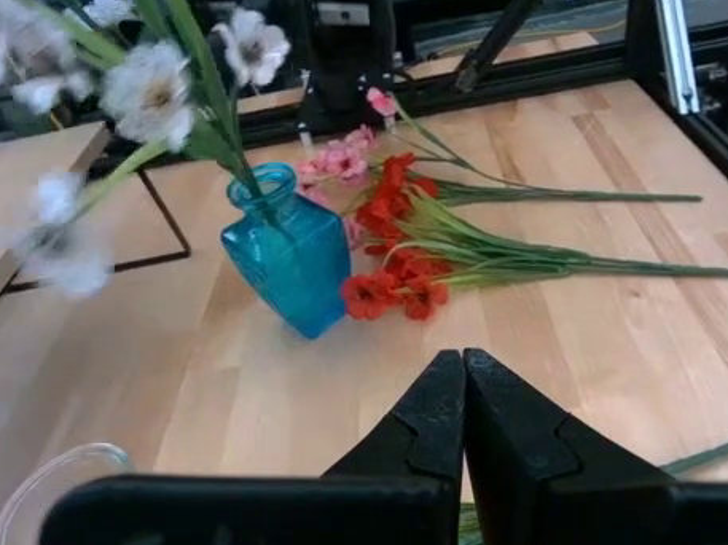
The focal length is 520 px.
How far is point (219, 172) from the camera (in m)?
0.645
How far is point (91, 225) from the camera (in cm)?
60.5
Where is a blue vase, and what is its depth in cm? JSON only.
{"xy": [287, 247], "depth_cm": 34.1}
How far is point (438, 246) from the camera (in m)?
0.425
